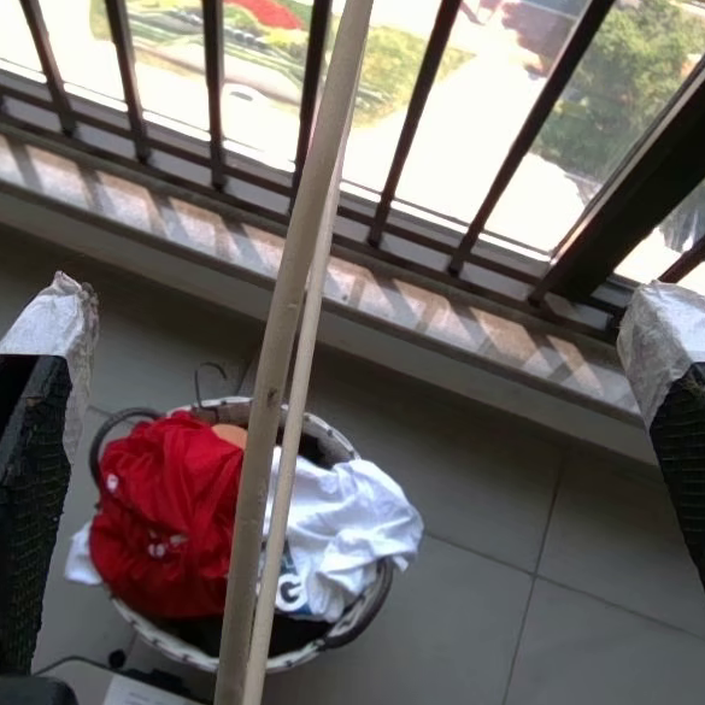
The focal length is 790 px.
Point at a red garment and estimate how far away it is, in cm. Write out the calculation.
Position in the image: (159, 542)
Edge pixels: (151, 614), (176, 412)
Size in pixels = sqrt((176 - 151)**2 + (614 - 412)**2) = 204 px
Physical size ~ 24.7 cm
Depth = focal length * physical size / size in pixels = 790 * 24.7 / 204 = 95.7 cm
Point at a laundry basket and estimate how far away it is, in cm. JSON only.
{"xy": [224, 410], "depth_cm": 105.8}
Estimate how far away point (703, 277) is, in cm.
102.7
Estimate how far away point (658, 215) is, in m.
0.927
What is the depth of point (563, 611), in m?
1.292
